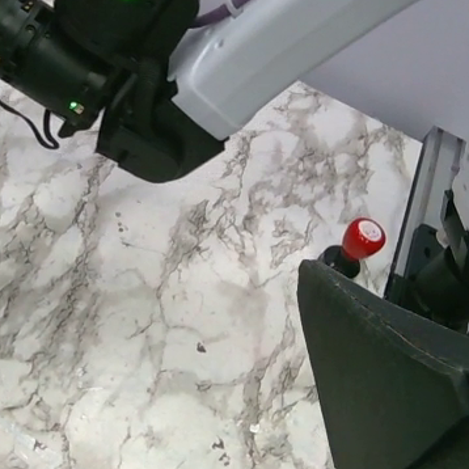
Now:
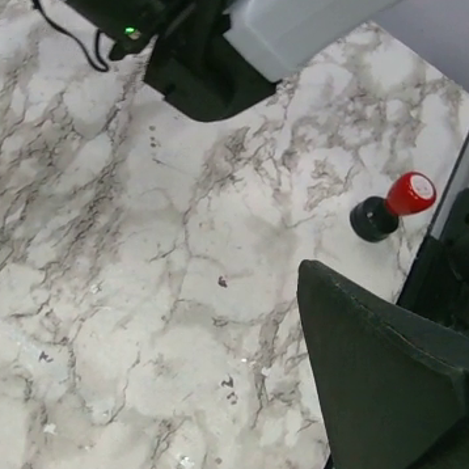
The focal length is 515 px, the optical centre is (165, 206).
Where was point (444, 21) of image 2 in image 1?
[373, 77]
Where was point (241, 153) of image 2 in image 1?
[204, 225]
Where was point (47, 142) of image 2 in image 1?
[22, 241]
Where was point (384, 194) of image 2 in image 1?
[340, 242]
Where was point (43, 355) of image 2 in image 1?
[37, 443]
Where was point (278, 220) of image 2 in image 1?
[247, 282]
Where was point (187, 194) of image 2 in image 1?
[158, 270]
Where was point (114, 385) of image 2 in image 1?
[108, 463]
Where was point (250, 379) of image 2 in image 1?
[240, 438]
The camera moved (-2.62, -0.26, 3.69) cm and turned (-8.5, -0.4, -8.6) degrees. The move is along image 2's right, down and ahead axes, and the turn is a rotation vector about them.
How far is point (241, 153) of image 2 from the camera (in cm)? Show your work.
Match in image 1: (204, 225)
Lens distortion: small
With the camera's turn undone = (204, 225) rotated by (8.5, 0.4, 8.6) degrees = (210, 155)
Parallax in x = 210 - 241 = -31 px
Pixels from centre = 210 - 165 = 45 px
Depth = (focal length * move right - pixels from centre * move ahead) / parallax = (515 * (-2.62) - 45 * 3.69) / (-31) = (-1349.3 - 166.05) / (-31) = -1515.35 / (-31) = 48.9 cm
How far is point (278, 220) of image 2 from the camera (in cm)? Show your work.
Match in image 1: (247, 282)
Lens distortion: small
With the camera's turn undone = (247, 282) rotated by (8.5, 0.4, 8.6) degrees = (243, 217)
Parallax in x = 243 - 278 = -35 px
Pixels from centre = 243 - 165 = 78 px
Depth = (focal length * move right - pixels from centre * move ahead) / parallax = (515 * (-2.62) - 78 * 3.69) / (-35) = (-1349.3 - 287.82) / (-35) = -1637.12 / (-35) = 46.8 cm
